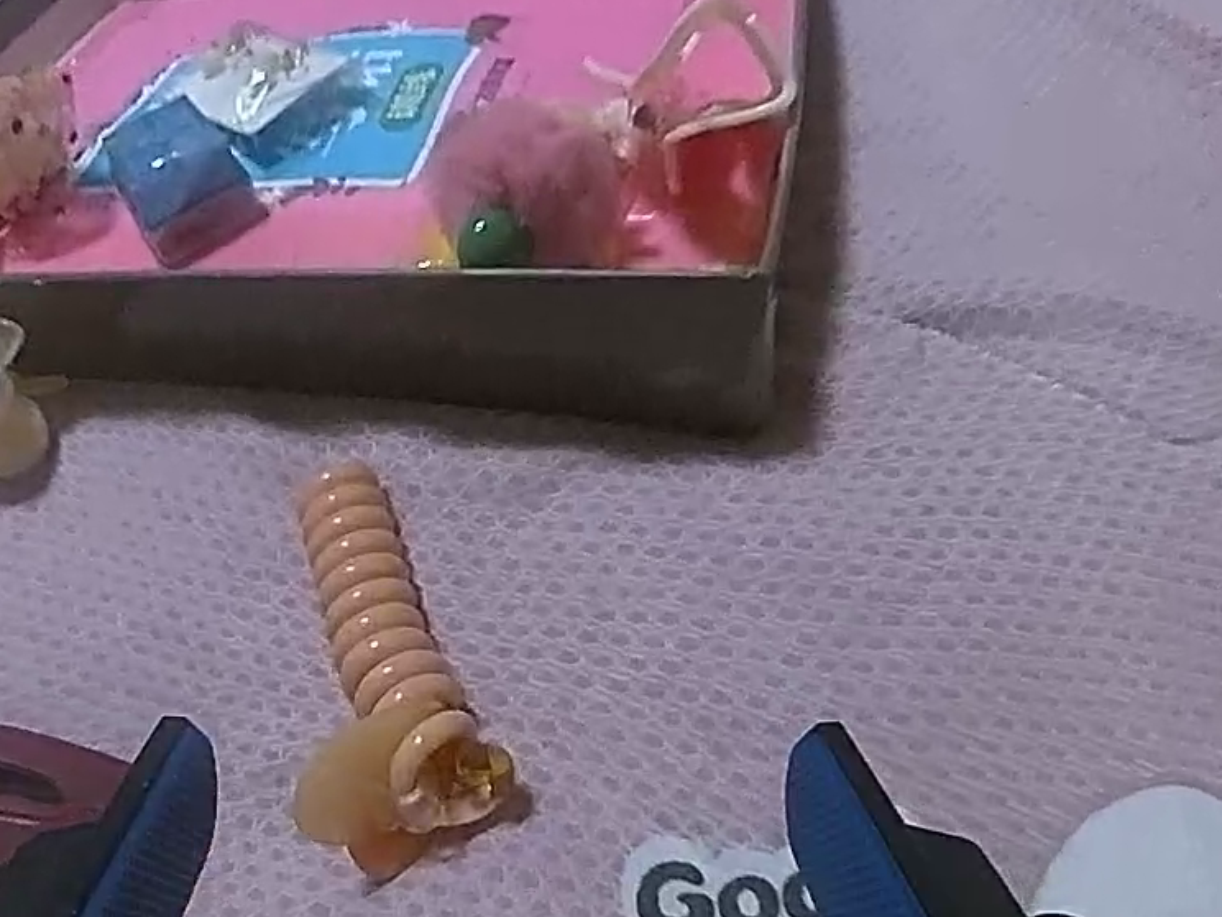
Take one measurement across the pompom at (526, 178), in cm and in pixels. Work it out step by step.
Actual span: about 3.9 cm
Opposite edges: (434, 151), (623, 208)
Apparent span = sqrt((623 - 434)^2 + (208 - 151)^2) = 197 px
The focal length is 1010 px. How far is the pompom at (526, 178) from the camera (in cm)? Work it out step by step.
Depth = focal length * actual span / apparent span = 1010 * 3.9 / 197 = 20.0 cm
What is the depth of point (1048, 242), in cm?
20.8
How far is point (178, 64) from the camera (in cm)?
33.9
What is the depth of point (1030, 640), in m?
0.158
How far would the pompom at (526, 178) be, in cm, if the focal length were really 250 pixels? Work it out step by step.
Depth = focal length * actual span / apparent span = 250 * 3.9 / 197 = 4.9 cm
